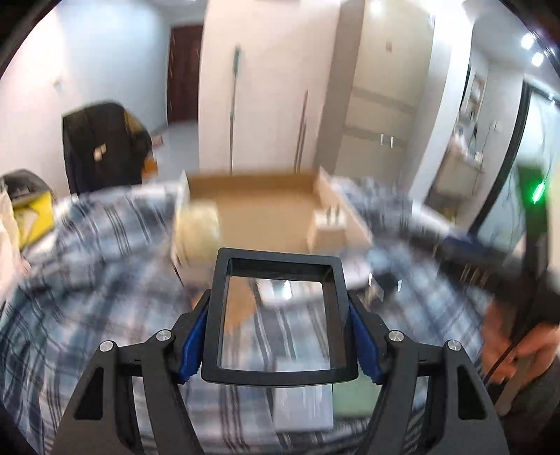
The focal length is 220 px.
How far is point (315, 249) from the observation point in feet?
0.933

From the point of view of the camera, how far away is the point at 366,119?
1062mm

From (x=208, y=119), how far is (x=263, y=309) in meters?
1.589

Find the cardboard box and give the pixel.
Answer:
(259, 214)

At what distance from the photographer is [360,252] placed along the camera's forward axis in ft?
0.874

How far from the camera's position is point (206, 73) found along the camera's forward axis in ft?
3.732

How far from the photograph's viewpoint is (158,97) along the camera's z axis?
107.45 inches

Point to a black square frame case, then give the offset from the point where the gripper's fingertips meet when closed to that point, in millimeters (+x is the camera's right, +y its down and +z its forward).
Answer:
(280,315), offset (1, 48, 85)

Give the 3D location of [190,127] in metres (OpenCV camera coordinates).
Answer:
(-1.607, -1.946, 3.271)

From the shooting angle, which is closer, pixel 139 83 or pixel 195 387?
pixel 195 387

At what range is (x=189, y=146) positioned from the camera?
2.541 metres

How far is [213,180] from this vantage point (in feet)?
1.094

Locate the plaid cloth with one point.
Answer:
(88,273)

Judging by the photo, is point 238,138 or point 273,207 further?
point 238,138

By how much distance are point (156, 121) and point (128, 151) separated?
8.920 feet

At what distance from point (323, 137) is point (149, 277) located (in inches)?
60.28

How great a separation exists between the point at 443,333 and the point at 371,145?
1.253 meters

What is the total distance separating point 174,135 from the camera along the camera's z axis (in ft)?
9.538

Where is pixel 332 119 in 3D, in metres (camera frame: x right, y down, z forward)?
(0.352, -0.781, 1.252)

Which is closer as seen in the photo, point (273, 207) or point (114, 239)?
point (114, 239)
